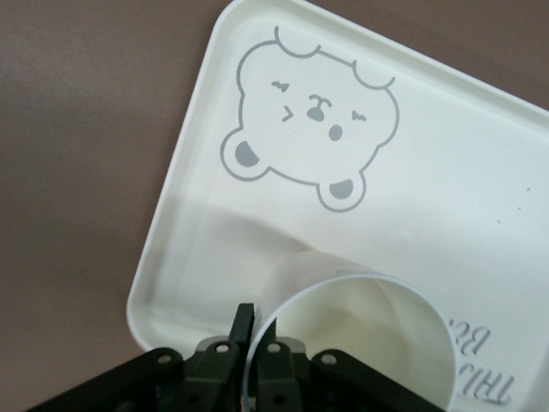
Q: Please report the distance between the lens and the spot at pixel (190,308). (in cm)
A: about 20.7 centimeters
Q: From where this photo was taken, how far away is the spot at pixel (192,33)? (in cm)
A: about 18.8 centimeters
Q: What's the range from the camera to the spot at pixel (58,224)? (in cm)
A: about 19.3 centimeters
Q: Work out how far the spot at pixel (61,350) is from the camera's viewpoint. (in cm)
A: about 20.3 centimeters
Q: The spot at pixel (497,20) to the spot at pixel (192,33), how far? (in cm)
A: about 18.9 centimeters
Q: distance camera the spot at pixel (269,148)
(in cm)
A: about 19.9 centimeters
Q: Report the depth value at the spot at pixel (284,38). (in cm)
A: about 19.0 centimeters
